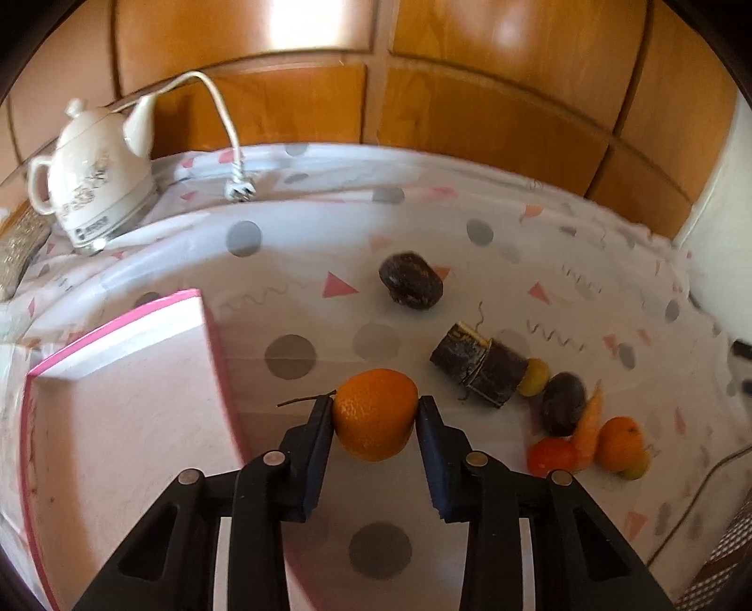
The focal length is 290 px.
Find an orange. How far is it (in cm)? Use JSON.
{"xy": [376, 414], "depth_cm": 10.4}
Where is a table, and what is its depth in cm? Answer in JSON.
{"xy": [291, 263], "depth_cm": 20.9}
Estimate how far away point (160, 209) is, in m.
0.252
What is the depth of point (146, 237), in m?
0.200
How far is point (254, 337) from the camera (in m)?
0.168
